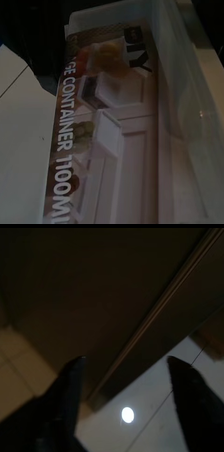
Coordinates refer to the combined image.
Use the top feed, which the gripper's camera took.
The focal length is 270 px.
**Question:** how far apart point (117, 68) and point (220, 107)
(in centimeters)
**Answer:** 4.2 centimeters

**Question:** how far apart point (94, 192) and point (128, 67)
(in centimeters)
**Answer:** 4.7 centimeters

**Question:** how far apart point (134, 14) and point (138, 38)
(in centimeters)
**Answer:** 2.0 centimeters

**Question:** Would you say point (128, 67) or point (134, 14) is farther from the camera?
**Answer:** Point (134, 14)

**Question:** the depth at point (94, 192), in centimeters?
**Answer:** 7.4 centimeters

